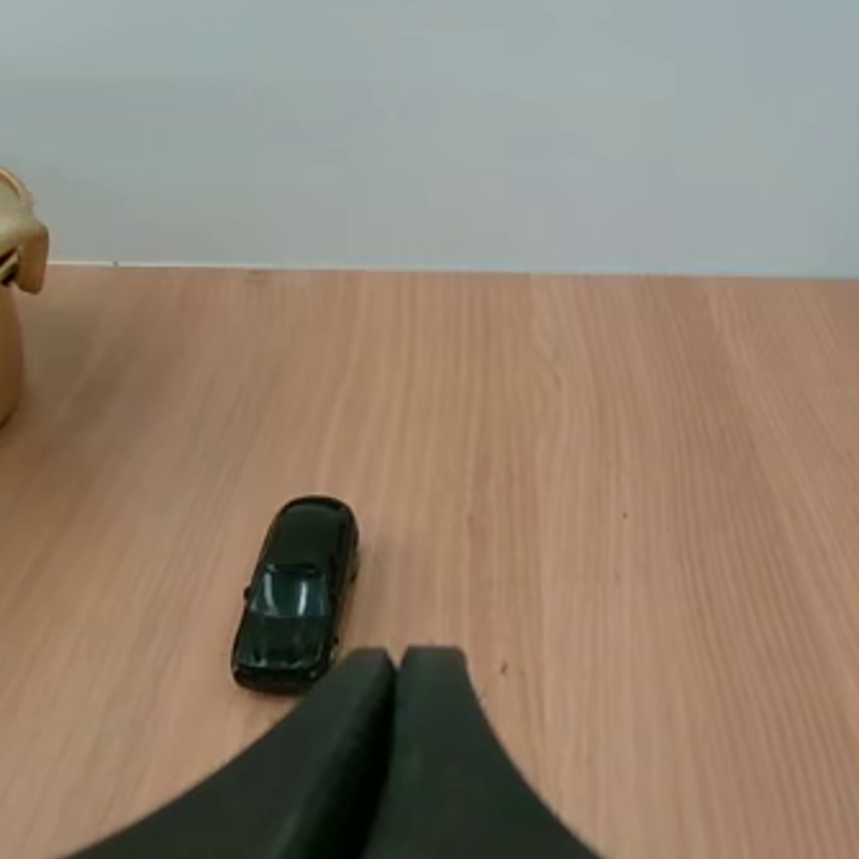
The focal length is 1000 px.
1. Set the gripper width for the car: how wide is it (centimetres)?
2.8 cm.
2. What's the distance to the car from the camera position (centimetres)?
27.8 cm.
